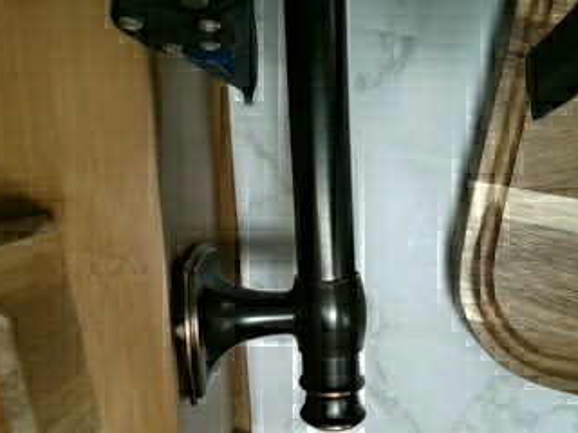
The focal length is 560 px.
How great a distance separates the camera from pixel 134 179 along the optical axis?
0.150 metres

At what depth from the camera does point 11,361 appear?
128 mm

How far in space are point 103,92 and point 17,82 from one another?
0.024 m

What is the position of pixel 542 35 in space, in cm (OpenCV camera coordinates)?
(11.0, -7.9, 24.4)

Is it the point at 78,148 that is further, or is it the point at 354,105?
the point at 354,105

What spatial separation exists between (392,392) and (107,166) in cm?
19.9

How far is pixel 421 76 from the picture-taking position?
0.863 ft

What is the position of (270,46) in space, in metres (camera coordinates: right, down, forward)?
(-0.009, -0.081, 0.265)

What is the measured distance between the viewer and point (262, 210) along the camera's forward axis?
0.904 feet

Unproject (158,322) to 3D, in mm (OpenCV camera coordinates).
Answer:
(-37, 30, 156)

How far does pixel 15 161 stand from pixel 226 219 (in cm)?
12.3

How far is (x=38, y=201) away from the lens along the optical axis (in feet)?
0.499

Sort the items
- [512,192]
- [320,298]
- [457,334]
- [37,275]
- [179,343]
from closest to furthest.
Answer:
[37,275], [179,343], [320,298], [512,192], [457,334]

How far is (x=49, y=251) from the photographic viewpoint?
147 millimetres

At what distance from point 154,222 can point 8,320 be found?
0.043 meters

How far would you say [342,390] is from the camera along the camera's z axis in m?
0.200

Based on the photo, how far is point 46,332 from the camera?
142 millimetres

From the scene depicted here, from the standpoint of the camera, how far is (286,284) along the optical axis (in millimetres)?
280

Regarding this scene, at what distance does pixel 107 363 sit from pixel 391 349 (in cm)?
16.4

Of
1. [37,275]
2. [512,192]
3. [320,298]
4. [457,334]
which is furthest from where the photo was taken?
[457,334]

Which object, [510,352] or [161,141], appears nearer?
[161,141]

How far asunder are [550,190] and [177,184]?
6.67 inches

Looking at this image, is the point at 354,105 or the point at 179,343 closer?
the point at 179,343
